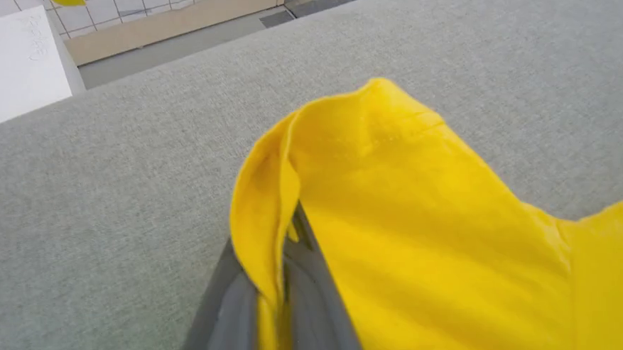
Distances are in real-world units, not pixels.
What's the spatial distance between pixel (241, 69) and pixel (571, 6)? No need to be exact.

about 25 centimetres

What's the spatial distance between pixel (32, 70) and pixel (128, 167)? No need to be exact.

about 44 centimetres

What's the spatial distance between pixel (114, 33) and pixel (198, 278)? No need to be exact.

about 67 centimetres

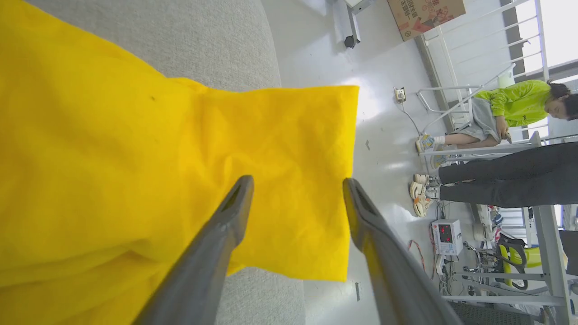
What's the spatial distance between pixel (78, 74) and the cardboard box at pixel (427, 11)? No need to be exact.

about 249 centimetres

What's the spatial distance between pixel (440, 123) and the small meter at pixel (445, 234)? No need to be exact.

about 131 centimetres

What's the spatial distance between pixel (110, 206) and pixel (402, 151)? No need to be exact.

about 168 centimetres

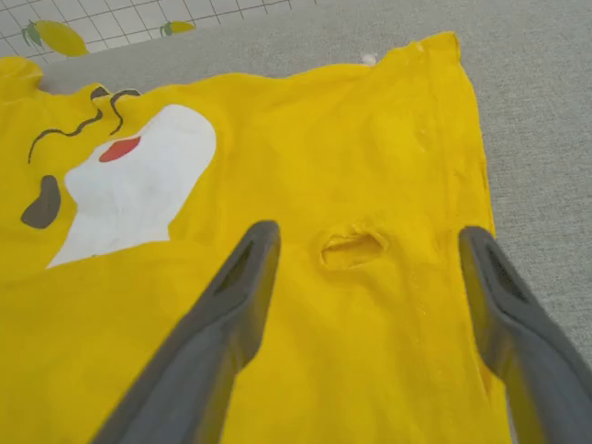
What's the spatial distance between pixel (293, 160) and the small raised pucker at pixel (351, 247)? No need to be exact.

about 6 centimetres

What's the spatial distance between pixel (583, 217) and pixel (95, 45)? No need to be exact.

about 102 centimetres

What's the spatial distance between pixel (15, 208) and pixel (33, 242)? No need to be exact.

about 4 centimetres

